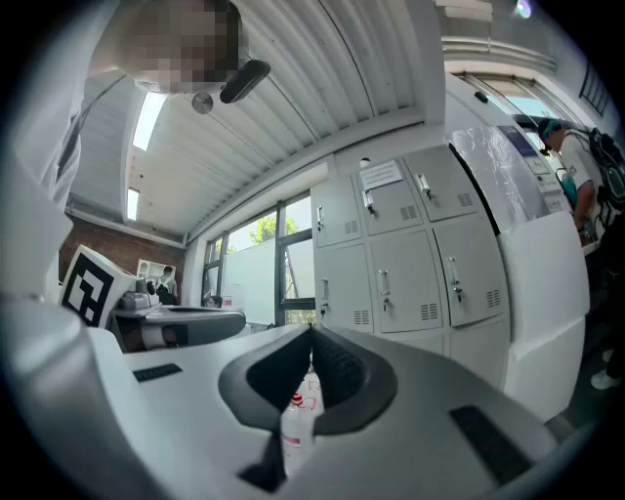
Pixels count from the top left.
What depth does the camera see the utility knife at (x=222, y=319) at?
I don't see a utility knife.
Give the pixel coordinates of the lockers.
(x=411, y=255)
